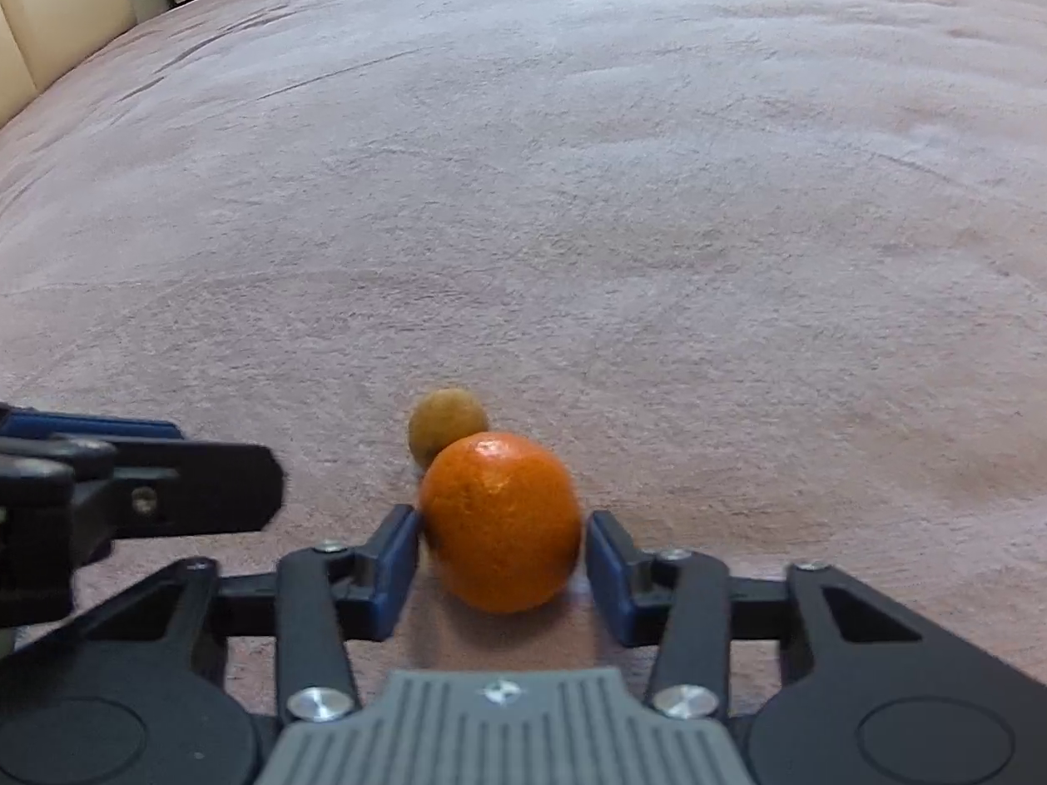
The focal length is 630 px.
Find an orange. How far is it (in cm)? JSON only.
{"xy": [499, 520], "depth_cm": 12.8}
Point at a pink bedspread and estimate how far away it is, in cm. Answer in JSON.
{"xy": [597, 191], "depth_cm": 27.9}
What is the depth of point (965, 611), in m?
0.127
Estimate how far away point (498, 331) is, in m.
0.230
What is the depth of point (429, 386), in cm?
21.9
